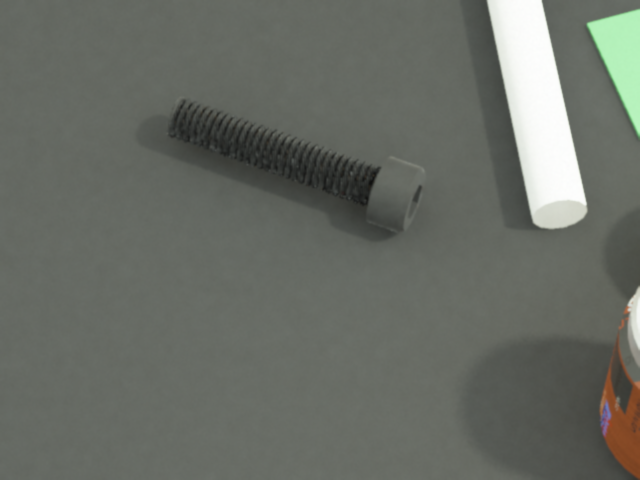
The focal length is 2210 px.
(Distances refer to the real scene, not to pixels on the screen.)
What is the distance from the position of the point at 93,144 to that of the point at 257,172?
0.08m

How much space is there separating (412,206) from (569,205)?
7.0 centimetres

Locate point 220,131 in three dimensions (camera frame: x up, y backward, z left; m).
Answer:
(0.049, -0.997, 0.045)

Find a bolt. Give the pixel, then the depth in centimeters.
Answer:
[305, 162], 98.9 centimeters

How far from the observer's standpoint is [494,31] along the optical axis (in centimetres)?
103.5

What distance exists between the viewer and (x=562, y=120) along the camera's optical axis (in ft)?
3.28

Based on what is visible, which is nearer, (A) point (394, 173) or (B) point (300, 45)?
(A) point (394, 173)

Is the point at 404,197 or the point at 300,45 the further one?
the point at 300,45

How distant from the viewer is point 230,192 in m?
1.01

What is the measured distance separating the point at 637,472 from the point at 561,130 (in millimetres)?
165

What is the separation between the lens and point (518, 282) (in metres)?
0.98

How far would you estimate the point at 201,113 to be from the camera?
1.00m

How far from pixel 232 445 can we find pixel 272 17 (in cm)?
22.5

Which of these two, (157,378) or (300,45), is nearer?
(157,378)

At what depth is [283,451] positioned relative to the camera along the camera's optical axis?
0.94 metres

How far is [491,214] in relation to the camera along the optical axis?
100.1cm

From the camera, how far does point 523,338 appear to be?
3.179 feet

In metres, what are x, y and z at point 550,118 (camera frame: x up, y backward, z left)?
(0.055, -0.997, -0.104)
